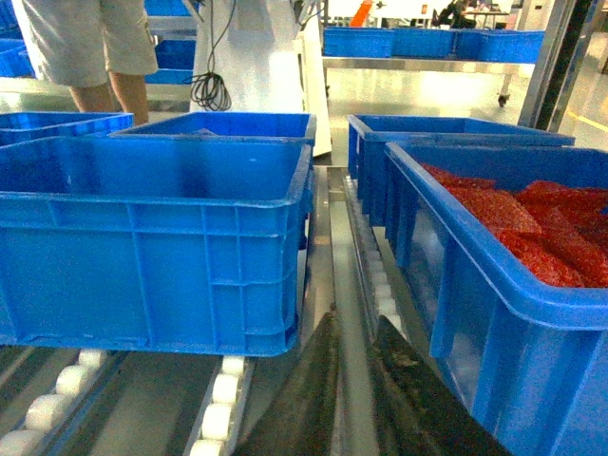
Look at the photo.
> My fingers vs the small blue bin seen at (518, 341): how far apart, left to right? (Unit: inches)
right by 4.4 inches
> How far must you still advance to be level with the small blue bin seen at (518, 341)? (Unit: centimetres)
about 8.7 centimetres
